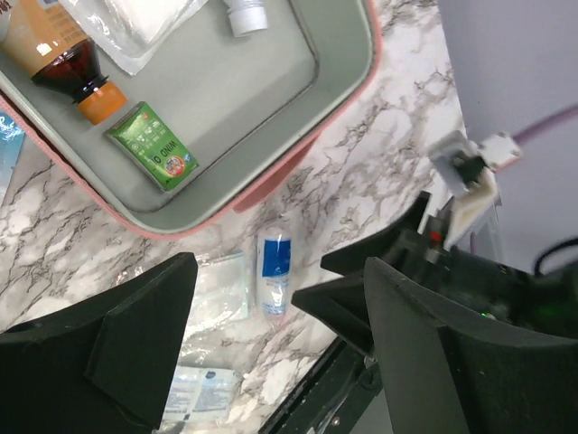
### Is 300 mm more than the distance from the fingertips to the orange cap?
Yes

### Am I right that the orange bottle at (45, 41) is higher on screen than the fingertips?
Yes.

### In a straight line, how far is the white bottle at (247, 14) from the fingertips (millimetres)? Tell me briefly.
About 221 mm straight-line.

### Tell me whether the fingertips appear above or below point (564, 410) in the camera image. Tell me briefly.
In the camera image, the fingertips are above point (564, 410).

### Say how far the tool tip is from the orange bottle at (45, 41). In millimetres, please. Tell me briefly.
179 mm away.

